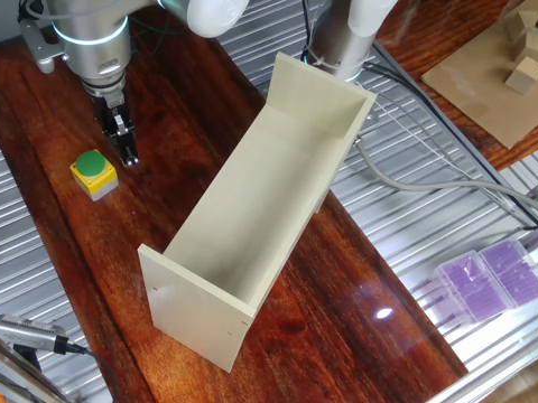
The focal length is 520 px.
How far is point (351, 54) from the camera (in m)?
1.004
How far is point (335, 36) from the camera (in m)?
0.977
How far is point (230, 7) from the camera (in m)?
0.630
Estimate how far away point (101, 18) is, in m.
0.648
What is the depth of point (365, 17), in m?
0.911
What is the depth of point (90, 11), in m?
0.632
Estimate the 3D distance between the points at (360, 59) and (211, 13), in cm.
52.0
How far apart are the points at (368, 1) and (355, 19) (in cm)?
4.6
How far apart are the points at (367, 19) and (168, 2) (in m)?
0.442
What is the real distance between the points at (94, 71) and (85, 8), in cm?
11.2
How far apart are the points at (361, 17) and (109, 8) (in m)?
0.484
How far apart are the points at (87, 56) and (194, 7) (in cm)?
17.3
